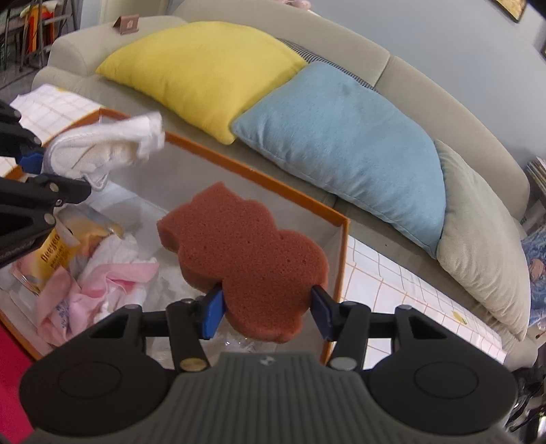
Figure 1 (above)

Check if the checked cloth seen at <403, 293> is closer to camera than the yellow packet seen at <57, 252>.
No.
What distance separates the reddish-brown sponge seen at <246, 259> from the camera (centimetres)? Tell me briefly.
About 14.1 cm.
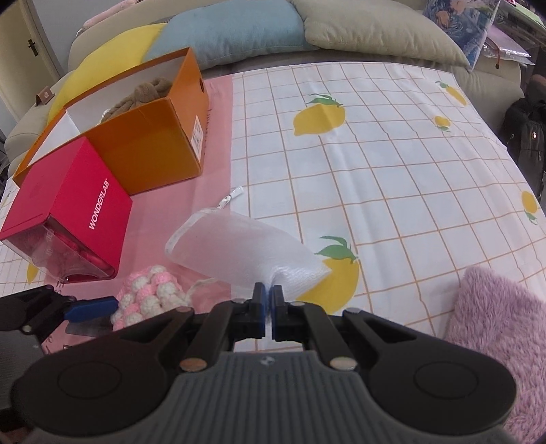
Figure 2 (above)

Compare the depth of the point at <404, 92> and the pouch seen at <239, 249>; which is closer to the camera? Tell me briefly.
Closer: the pouch seen at <239, 249>
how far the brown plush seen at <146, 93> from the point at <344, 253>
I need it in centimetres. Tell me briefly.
Around 27.9 cm, point to point.
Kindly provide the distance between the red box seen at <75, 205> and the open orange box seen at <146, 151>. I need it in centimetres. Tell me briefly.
About 10.2 cm, straight-line.
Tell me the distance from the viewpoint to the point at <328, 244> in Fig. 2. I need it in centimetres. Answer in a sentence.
That's 23.6 cm.
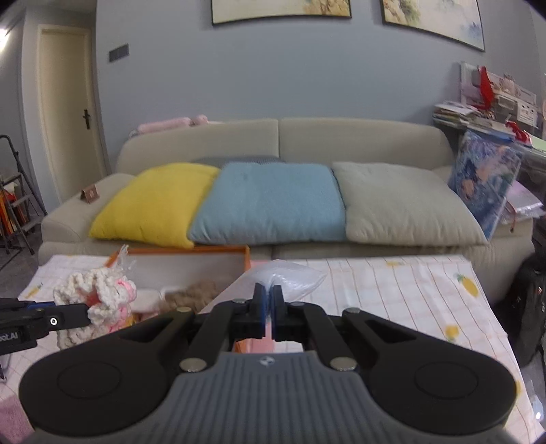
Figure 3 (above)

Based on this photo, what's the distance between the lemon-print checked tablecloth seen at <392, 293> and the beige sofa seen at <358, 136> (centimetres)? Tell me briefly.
Just about 92.5 cm.
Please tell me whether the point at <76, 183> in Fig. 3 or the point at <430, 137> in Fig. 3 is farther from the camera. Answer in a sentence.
My answer is the point at <76, 183> in Fig. 3.
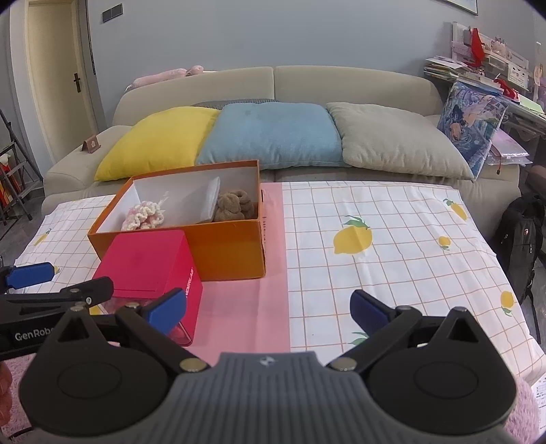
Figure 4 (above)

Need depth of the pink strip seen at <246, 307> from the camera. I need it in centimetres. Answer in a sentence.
I'd say 37.0 cm.
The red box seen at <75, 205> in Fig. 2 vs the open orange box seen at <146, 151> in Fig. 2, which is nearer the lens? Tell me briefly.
The red box.
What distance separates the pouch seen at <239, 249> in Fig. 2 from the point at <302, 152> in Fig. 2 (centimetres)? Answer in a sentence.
The distance is about 18.1 cm.
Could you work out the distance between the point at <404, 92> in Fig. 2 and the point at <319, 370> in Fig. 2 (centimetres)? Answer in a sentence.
My estimate is 48.7 cm.
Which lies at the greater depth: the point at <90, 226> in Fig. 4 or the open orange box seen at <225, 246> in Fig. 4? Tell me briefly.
the point at <90, 226> in Fig. 4
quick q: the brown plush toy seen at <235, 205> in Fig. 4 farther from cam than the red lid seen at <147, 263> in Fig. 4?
Yes.
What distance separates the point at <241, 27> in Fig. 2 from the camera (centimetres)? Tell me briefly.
Estimated at 44.3 cm.
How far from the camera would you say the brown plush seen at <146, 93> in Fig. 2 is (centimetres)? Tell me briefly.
24.2 cm.
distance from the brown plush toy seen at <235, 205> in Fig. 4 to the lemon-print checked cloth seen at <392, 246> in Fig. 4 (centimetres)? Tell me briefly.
Best guess: 30.1 cm.
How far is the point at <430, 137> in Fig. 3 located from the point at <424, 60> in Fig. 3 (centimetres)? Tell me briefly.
50.6 cm or so.
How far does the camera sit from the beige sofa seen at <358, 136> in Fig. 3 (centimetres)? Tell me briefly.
Looks like 115.6 cm.
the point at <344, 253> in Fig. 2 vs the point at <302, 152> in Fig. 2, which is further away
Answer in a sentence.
It would be the point at <302, 152> in Fig. 2.
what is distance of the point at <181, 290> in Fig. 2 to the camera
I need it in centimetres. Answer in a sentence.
That's 18.8 cm.
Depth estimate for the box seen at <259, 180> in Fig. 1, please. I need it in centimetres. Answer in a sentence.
That's 22.4 cm.
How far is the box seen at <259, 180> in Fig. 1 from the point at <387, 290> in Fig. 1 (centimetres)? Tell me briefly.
About 24.7 cm, straight-line.
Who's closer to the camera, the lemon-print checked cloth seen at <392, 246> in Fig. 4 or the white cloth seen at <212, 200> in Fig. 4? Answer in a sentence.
The white cloth is closest.
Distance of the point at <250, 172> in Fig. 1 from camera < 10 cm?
No.
